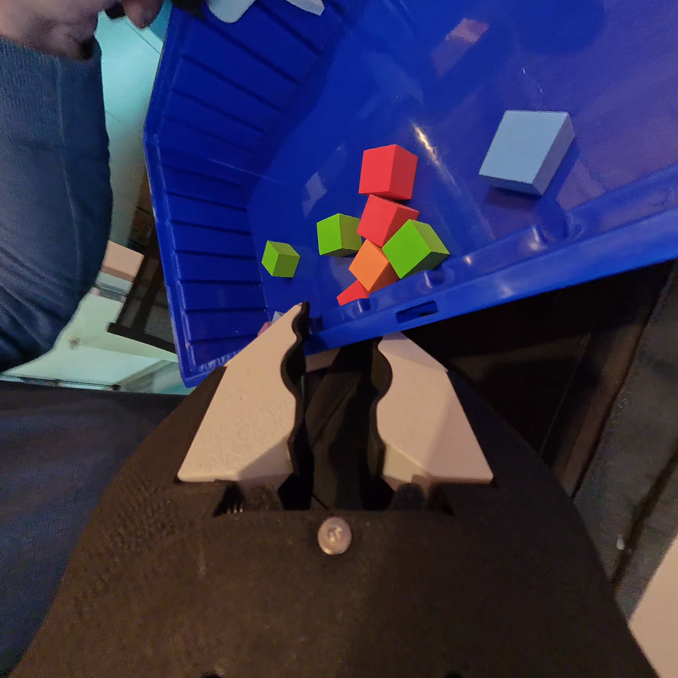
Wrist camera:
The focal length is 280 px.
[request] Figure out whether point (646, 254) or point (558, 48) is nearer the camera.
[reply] point (646, 254)
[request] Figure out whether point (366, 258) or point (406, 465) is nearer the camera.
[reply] point (406, 465)
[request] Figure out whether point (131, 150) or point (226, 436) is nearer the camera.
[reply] point (226, 436)
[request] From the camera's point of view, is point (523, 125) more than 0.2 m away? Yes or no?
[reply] no
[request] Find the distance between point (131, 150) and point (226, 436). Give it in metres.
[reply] 3.247
